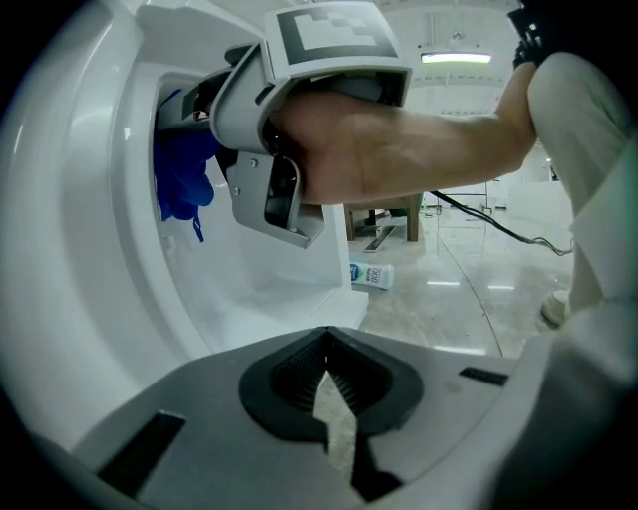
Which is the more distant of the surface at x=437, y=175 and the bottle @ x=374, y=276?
bottle @ x=374, y=276
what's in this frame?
A fisheye wrist view of a person's arm wearing a grey device with a marker on top, reaching into a glossy white fixture with something blue at the far end, above a shiny floor.
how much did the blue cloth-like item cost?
Can't tell from a photo
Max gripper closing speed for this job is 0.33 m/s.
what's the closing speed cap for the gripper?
0.33 m/s
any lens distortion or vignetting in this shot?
Yes, fisheye distortion with dark corners
